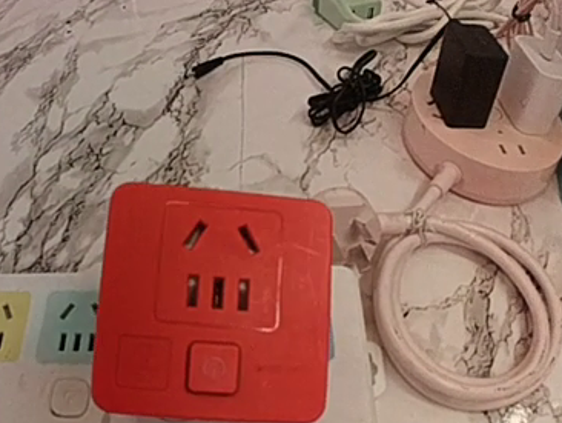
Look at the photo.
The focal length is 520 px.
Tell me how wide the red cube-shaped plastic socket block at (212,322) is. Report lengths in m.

About 0.058 m.

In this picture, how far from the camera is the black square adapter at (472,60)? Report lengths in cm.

About 22.6 cm.

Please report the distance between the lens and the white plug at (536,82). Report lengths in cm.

About 23.1 cm.

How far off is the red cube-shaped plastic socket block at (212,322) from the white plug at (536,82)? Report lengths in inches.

About 9.2 in.

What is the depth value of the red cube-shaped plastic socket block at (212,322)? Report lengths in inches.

About 5.0 in.

